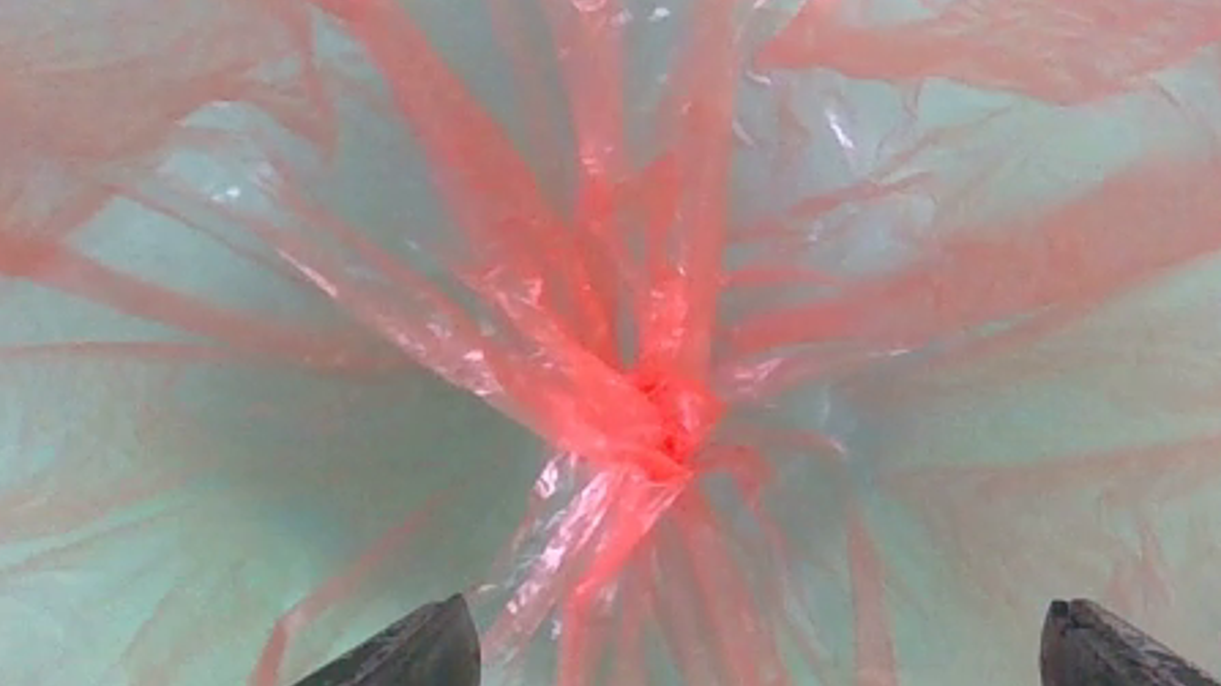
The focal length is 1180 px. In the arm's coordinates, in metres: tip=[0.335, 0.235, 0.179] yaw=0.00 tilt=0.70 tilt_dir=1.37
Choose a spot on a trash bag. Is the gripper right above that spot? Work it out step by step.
Trash bag: pixel (763, 250)
Going straight down, the gripper lands at: (685, 487)
Error right in the picture: about 0.011 m
Error up in the picture: about 0.046 m
Picture right, in the arm's axes = (cos(yaw), sin(yaw)) = (cos(0.00), sin(0.00)) = (1.000, 0.000)
Picture up, in the arm's axes = (-sin(yaw), cos(yaw)) = (0.000, 1.000)
Move = error right * picture right + error up * picture up = 0.011 * (1.000, 0.000) + 0.046 * (0.000, 1.000) = (0.011, 0.046) m
Target = tip + move = (0.335, 0.235) + (0.011, 0.046) = (0.346, 0.281) m
Distance to move = sqrt(0.011^2 + 0.046^2) = 0.047 m
Lined up (within 0.02 m)? 0.047 >= 0.02, so no
